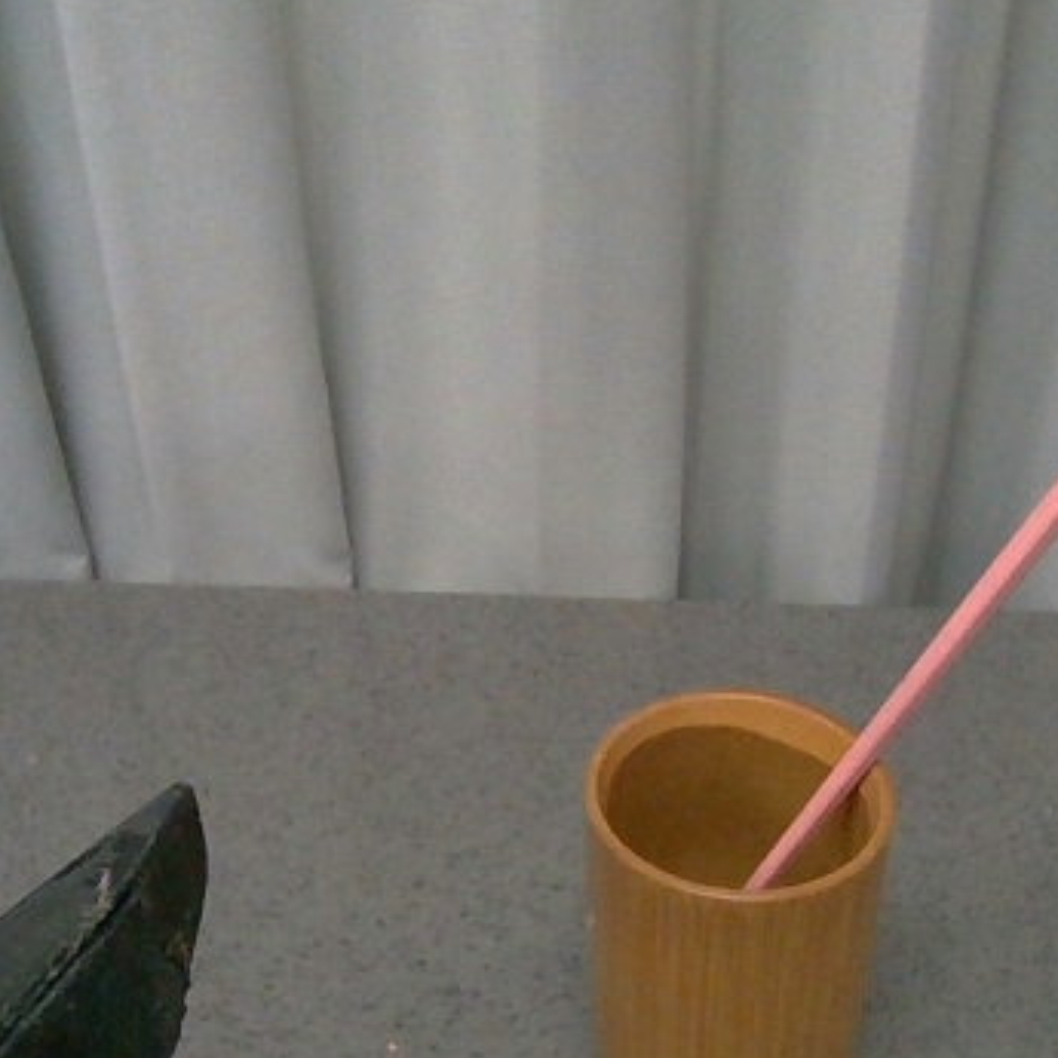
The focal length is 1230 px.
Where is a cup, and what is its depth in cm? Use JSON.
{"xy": [728, 992], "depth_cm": 31.0}
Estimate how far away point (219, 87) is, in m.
0.509
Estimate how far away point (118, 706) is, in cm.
56.3
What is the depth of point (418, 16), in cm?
51.2
